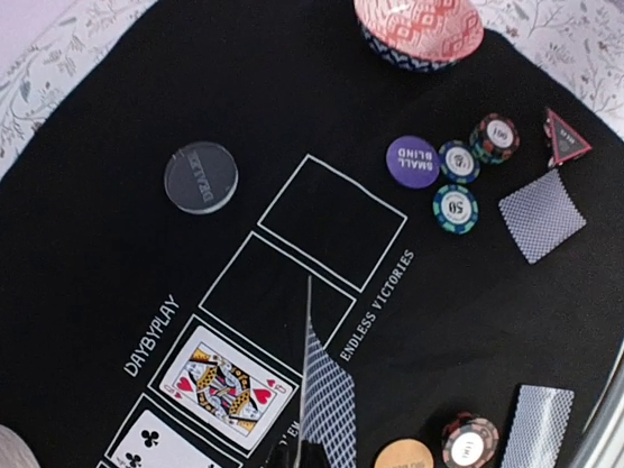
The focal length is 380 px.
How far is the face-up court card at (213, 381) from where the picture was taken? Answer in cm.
26.9 centimetres
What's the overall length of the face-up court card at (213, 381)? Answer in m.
0.087 metres
